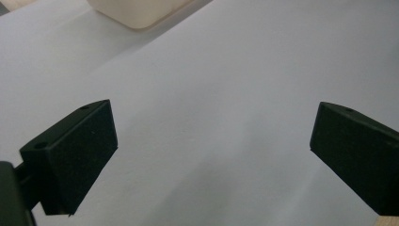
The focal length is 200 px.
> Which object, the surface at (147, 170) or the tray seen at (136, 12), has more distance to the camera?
tray seen at (136, 12)
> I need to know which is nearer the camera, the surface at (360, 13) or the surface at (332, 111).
surface at (332, 111)
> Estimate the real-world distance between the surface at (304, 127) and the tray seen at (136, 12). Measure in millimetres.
209
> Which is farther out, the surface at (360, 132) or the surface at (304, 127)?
surface at (304, 127)
